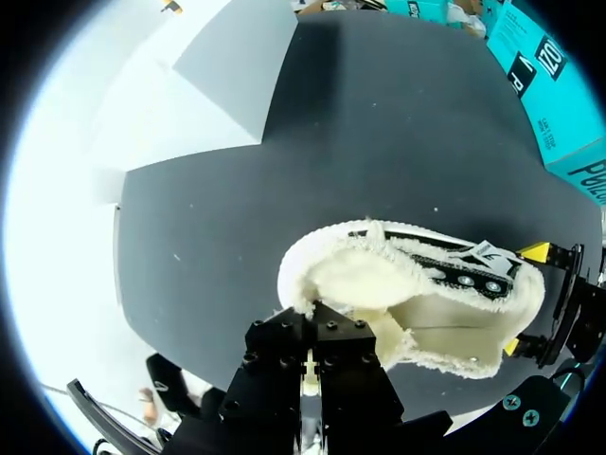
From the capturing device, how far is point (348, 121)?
0.615 ft

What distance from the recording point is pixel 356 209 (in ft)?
0.60

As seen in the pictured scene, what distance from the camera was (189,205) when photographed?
0.764 ft

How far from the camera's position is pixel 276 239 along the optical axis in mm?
201

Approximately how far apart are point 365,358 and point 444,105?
0.857 feet

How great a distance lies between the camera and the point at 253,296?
8.09 inches

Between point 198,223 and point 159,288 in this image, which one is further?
point 159,288

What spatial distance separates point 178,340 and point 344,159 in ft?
1.17

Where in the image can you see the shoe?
(417, 295)

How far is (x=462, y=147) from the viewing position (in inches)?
6.15

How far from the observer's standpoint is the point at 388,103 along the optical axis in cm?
17.7

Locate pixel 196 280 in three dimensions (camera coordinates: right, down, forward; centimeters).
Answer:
(-14.7, 6.2, 22.7)

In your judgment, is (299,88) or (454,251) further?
(299,88)

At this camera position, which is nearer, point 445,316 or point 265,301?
point 445,316

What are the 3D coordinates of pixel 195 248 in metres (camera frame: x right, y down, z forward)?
(-0.146, 0.020, 0.228)

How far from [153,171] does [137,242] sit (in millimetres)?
133

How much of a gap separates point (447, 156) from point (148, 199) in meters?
0.44

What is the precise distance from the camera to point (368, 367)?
2.48 inches
